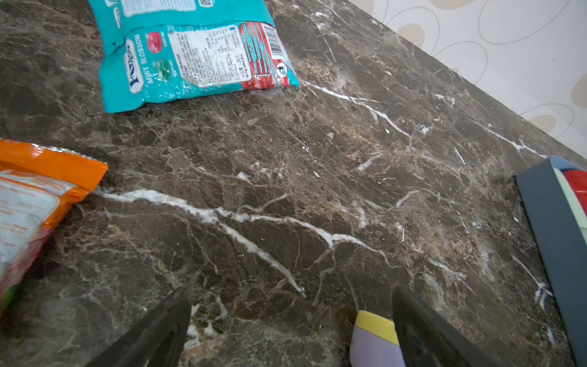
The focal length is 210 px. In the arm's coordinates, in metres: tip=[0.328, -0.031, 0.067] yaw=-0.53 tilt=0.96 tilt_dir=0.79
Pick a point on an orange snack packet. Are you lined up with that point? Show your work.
Orange snack packet: pixel (47, 177)
Spot straight below the gripper: (264, 295)
Gap right in the picture ≈ -0.132 m
Gap up in the picture ≈ 0.058 m
Picture right, in the arm's axes = (cos(yaw), sin(yaw)) = (cos(-0.53), sin(-0.53)) = (0.863, -0.506)
Picture up, in the arm's axes = (-sin(yaw), cos(yaw)) = (0.506, 0.863)
Move = gap right · picture right + gap up · picture up = -0.132 · (0.863, -0.506) + 0.058 · (0.506, 0.863) = (-0.085, 0.117) m
Goal = tip + move = (0.328, -0.031) + (-0.085, 0.117) = (0.243, 0.086) m
Distance to move = √((-0.085)² + 0.117²) = 0.145 m
Lined up (within 0.02 m)? 0.145 ≥ 0.02, so no
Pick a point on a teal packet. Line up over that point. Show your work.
Teal packet: pixel (182, 49)
Spot straight below the gripper: (264, 295)
Gap right in the picture ≈ -0.085 m
Gap up in the picture ≈ 0.174 m
Picture right, in the arm's axes = (cos(yaw), sin(yaw)) = (cos(-0.53), sin(-0.53)) = (0.863, -0.506)
Picture up, in the arm's axes = (-sin(yaw), cos(yaw)) = (0.506, 0.863)
Move = gap right · picture right + gap up · picture up = -0.085 · (0.863, -0.506) + 0.174 · (0.506, 0.863) = (0.015, 0.193) m
Goal = tip + move = (0.328, -0.031) + (0.015, 0.193) = (0.343, 0.162) m
Distance to move = √(0.015² + 0.193²) = 0.194 m
Lined up to begin with (within 0.02 m)? 0.194 ≥ 0.02, so no
